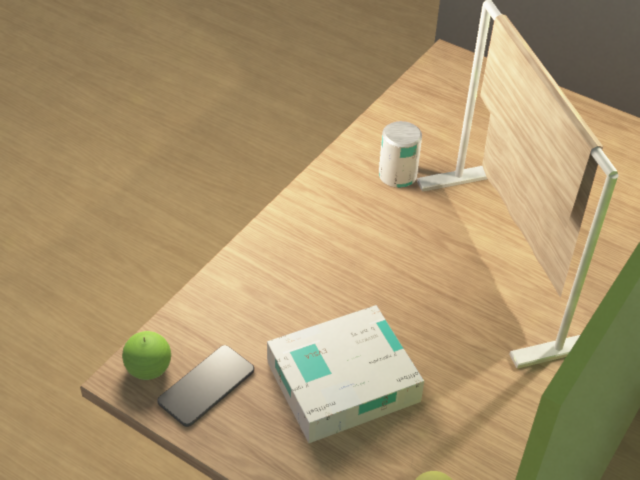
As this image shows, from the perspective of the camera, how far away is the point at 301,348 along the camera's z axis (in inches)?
63.51

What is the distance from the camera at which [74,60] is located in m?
3.255

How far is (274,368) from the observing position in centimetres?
162.6

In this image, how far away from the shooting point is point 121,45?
10.884 feet

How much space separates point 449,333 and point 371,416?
0.733ft

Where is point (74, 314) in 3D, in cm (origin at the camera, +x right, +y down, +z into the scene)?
(-60.9, 18.5, 253.5)

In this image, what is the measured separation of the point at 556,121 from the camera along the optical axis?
4.972ft

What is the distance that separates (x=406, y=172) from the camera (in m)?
1.926

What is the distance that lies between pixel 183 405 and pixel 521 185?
2.201ft

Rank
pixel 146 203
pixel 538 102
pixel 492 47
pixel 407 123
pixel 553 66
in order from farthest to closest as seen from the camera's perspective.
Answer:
pixel 146 203 → pixel 553 66 → pixel 407 123 → pixel 492 47 → pixel 538 102

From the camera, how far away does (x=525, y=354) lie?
1.672 m

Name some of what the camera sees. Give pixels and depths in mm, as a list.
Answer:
- box (344, 373): 1582 mm
- phone (205, 385): 1617 mm

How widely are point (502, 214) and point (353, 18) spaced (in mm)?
1711

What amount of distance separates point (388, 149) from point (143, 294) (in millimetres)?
948

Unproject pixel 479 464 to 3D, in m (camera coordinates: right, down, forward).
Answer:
(0.241, 0.339, 1.540)

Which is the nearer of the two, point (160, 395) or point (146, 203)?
point (160, 395)

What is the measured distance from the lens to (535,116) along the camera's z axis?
157.7 cm

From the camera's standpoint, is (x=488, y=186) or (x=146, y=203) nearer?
(x=488, y=186)
